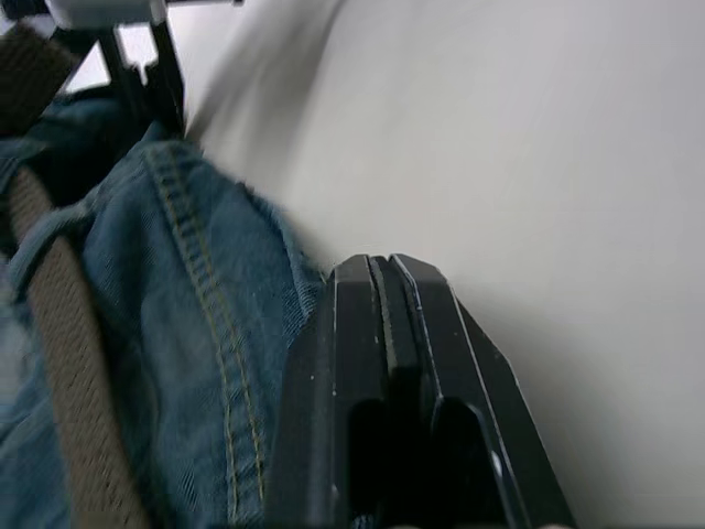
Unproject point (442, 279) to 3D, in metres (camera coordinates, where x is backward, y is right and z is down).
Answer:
(-0.077, 0.016, 0.003)

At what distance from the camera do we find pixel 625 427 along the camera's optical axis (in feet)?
0.24

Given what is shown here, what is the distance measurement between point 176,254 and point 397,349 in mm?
101

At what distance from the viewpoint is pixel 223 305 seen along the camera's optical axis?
0.12m

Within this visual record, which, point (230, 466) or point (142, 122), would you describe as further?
point (142, 122)

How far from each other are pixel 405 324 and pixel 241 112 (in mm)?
186

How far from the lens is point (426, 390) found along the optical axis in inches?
2.32

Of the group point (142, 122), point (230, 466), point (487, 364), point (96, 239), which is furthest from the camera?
point (142, 122)

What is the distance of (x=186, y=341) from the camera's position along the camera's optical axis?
122 millimetres

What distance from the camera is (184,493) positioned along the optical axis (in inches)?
3.65

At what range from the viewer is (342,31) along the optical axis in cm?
18.3

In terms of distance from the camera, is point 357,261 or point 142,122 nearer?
point 357,261

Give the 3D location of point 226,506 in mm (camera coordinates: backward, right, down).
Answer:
(-87, -25, 49)

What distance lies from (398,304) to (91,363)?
0.10m

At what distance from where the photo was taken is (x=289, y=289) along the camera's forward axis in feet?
0.37

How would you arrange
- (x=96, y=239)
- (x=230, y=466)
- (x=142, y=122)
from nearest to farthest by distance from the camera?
(x=230, y=466) → (x=96, y=239) → (x=142, y=122)

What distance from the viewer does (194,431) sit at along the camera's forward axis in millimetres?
101

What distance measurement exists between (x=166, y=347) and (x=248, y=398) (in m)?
0.04

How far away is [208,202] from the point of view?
14.9 centimetres

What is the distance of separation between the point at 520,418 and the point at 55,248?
0.16 meters

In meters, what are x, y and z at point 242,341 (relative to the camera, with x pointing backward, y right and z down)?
(-0.110, -0.027, 0.020)

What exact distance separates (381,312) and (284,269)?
55 millimetres
